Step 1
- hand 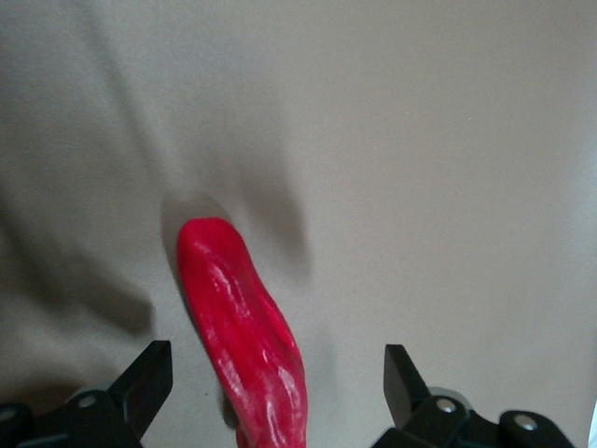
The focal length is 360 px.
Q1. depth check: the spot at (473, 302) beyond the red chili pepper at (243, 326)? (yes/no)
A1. yes

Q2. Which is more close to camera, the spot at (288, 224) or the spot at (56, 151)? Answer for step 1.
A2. the spot at (56, 151)

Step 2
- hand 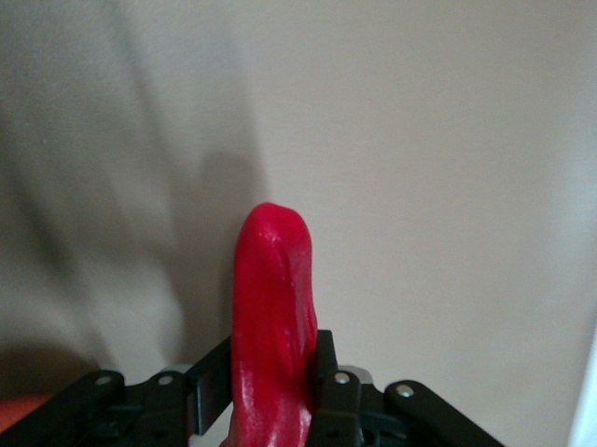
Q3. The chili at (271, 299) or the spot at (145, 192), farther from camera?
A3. the spot at (145, 192)

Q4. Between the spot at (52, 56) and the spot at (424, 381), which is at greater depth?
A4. the spot at (424, 381)

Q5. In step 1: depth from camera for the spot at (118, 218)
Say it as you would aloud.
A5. fourteen centimetres

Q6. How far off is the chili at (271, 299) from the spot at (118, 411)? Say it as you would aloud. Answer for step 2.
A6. five centimetres

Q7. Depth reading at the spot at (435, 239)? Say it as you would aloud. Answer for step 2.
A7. twenty-three centimetres

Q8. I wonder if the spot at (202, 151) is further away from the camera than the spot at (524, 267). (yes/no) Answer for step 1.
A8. no

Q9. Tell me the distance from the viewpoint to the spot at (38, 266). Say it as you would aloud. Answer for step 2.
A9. fourteen centimetres

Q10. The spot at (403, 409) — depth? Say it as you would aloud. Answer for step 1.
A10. twelve centimetres

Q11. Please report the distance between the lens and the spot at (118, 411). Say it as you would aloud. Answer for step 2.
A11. ten centimetres

